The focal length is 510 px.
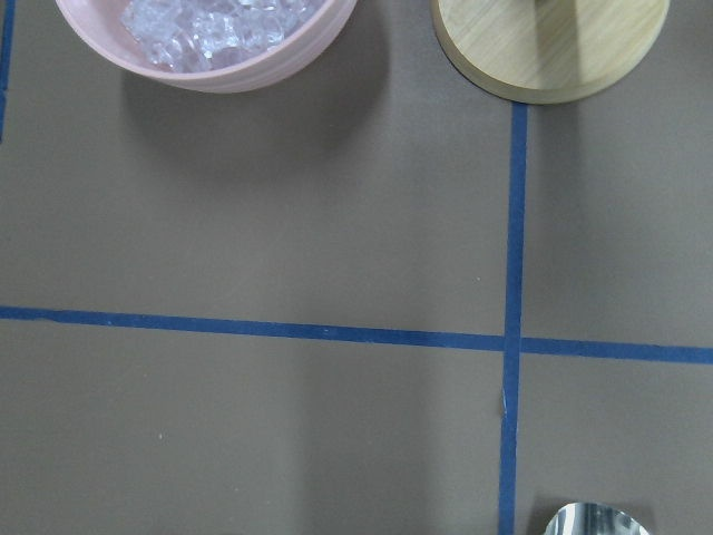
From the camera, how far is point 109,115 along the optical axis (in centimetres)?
39.4

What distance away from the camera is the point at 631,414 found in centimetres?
31.9

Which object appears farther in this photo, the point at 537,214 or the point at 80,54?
the point at 80,54

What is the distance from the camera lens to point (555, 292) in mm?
331

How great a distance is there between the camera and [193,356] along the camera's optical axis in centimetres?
37.0

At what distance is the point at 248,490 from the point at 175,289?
152mm

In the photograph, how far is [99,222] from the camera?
1.278 feet

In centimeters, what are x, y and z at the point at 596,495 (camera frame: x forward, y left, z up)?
(31.9, -14.8, -14.3)

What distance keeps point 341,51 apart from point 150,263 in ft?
0.678

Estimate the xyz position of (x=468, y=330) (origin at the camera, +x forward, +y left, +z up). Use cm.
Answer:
(33.9, -7.3, -4.2)

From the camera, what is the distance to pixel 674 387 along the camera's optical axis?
1.036 feet

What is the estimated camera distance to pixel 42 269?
1.297 feet

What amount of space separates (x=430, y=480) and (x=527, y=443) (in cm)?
6.7

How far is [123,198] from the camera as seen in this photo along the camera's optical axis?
1.272 feet

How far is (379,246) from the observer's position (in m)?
0.352

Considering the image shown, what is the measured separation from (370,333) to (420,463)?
9.0 centimetres

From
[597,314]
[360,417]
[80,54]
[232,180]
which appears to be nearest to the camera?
[597,314]

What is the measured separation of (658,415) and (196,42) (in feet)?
1.211

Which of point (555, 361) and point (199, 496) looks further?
point (199, 496)

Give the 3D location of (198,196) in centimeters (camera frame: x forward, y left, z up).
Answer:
(37.7, 11.6, 5.1)

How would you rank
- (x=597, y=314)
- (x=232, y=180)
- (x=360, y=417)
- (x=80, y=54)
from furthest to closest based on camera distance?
1. (x=80, y=54)
2. (x=232, y=180)
3. (x=360, y=417)
4. (x=597, y=314)

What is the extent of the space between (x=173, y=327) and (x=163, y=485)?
0.113 meters

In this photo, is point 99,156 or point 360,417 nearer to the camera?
point 360,417
